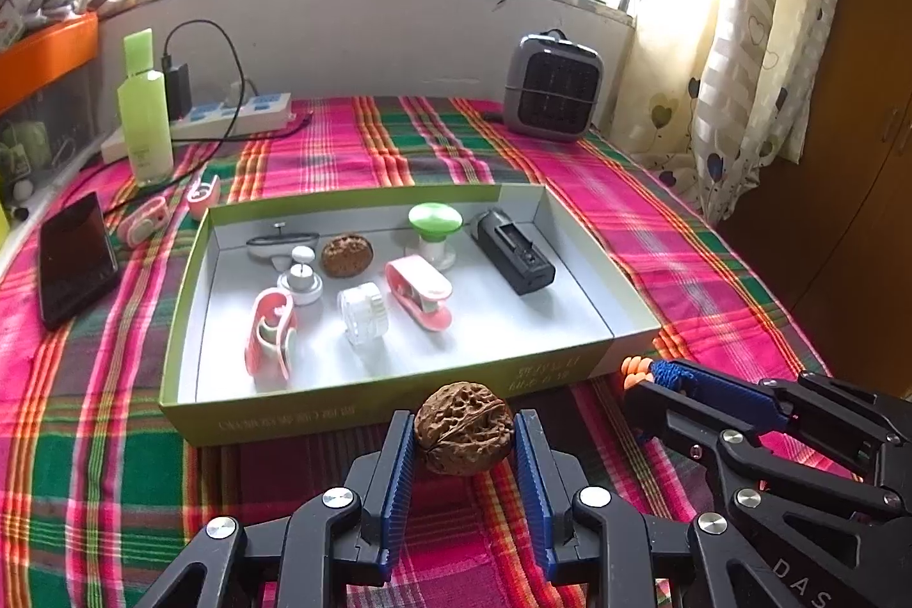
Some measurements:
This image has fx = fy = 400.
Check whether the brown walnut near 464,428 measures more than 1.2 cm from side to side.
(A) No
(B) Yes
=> (B)
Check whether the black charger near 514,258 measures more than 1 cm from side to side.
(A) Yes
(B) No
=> (A)
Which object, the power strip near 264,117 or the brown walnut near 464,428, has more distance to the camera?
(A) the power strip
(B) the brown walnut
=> (A)
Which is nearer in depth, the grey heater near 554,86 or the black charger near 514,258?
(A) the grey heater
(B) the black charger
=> (B)
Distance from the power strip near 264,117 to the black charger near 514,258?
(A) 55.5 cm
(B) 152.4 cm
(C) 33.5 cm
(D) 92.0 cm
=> (C)
